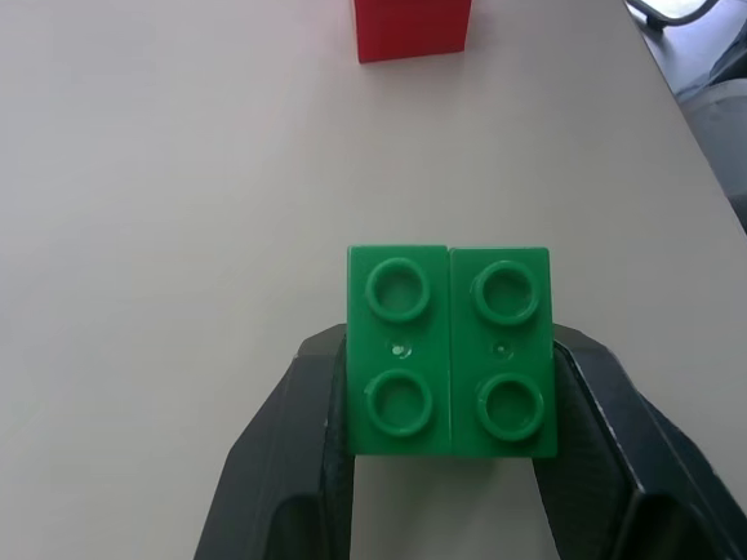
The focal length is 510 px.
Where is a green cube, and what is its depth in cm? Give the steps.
Location: (398, 352)
Endpoints: (397, 246), (399, 453)
Apparent span = √((399 - 397)² + (453 - 246)²) = 207 px
Physical span ≈ 3.3 cm
Depth = focal length × physical span / apparent span = 510 × 3.3 / 207 = 8.1 cm
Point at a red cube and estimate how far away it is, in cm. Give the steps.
Location: (400, 21)
Endpoints: (356, 25), (467, 25)
Apparent span = 467 - 356 = 111 px
Physical span ≈ 3.4 cm
Depth = focal length × physical span / apparent span = 510 × 3.4 / 111 = 15.6 cm
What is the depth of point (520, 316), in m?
0.078
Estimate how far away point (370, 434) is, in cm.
7.9
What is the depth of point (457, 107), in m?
0.155
